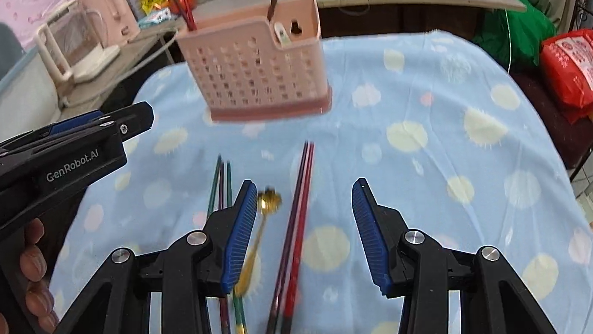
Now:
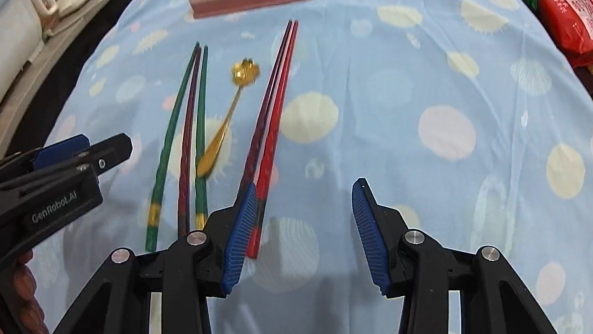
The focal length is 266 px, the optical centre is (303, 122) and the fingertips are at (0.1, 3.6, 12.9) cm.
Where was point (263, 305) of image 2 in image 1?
out of view
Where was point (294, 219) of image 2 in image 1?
[315, 331]
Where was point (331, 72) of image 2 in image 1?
[345, 204]
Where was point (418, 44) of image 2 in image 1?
[422, 170]
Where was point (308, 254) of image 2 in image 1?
out of view
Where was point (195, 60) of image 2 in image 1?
[219, 176]
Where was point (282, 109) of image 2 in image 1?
[303, 240]
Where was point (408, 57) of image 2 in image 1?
[412, 186]
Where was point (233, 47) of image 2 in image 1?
[254, 167]
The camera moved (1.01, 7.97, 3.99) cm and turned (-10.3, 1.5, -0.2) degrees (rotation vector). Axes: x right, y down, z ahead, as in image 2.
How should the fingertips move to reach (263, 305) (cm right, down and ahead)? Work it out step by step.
Same point in image 1: out of view, so can't triangulate
Depth ≈ 13.1 cm
Right of the camera ≈ -2.5 cm
Down from the camera ≈ 11.0 cm
From the fingertips = (right, down, depth) - fingertips = (-2.5, 11.0, 13.1) - (0.1, 3.6, 12.9) = (-2.6, 7.4, 0.2) cm
If I closed now, would that point be between the fingertips? no
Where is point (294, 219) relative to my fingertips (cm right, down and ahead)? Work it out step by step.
Same point in image 1: (315, 331)
Lens distortion: too large to triangulate
Depth ≈ 16.1 cm
Right of the camera ≈ -0.6 cm
Down from the camera ≈ 6.2 cm
From the fingertips = (right, down, depth) - fingertips = (-0.6, 6.2, 16.1) - (0.1, 3.6, 12.9) = (-0.7, 2.6, 3.2) cm
If I closed now, would that point be between the fingertips? no
